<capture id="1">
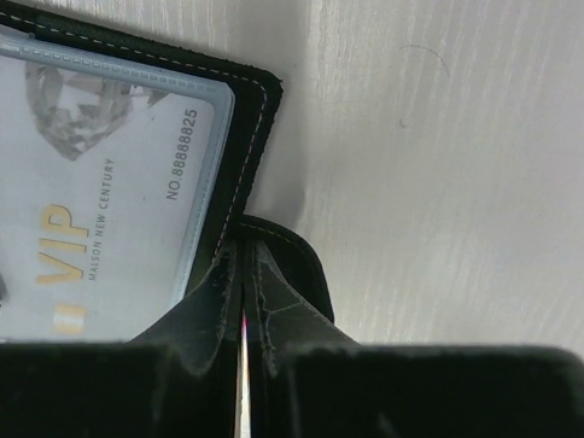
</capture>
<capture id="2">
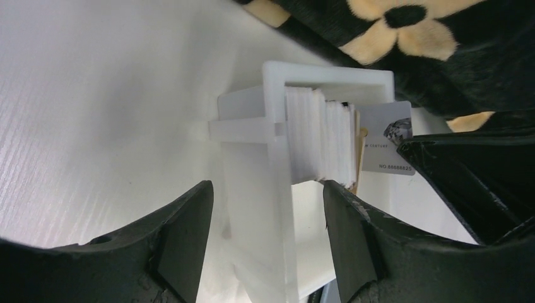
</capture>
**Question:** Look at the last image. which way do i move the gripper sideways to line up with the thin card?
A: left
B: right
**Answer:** B

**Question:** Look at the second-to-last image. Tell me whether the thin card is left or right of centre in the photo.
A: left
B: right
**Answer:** A

